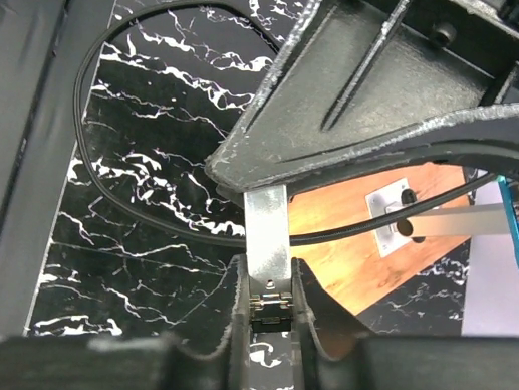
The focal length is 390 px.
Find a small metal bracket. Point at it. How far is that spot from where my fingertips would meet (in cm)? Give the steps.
Where the fingertips would meet: at (272, 266), depth ~ 14.9 cm
Small metal bracket: at (267, 203), depth ~ 12.4 cm
Forward = object depth - fingertip depth = 12.4 - 14.9 = -2.5 cm
Right of the fingertips ~ -0.1 cm
Down from the fingertips ~ -2.3 cm
Distance = sqrt(forward**2 + right**2 + down**2) = sqrt((-2.5)**2 + (-0.1)**2 + (-2.3)**2) = 3.4 cm
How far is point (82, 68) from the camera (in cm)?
37.7
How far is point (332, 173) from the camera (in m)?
0.128
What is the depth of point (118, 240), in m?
0.401
